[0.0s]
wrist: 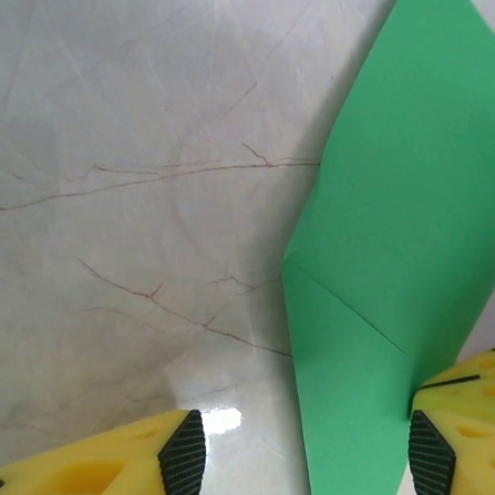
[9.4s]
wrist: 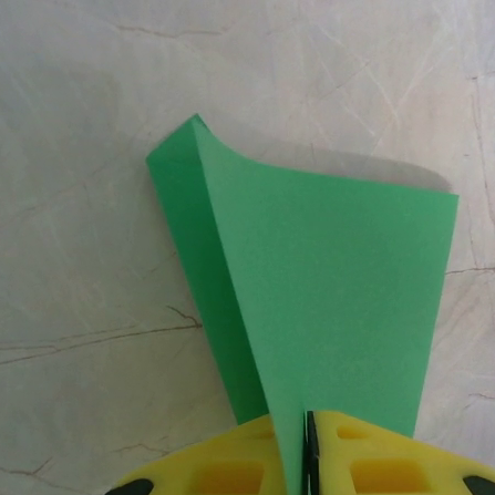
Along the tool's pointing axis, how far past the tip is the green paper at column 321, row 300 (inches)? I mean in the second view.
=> 0.8 inches
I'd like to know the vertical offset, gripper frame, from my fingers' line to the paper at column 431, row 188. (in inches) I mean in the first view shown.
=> 1.4 inches up
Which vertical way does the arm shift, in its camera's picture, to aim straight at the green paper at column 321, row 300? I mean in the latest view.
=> Up
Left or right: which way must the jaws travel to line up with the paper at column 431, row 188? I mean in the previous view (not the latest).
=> Right
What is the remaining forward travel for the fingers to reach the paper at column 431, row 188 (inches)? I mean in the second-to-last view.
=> 2.5 inches
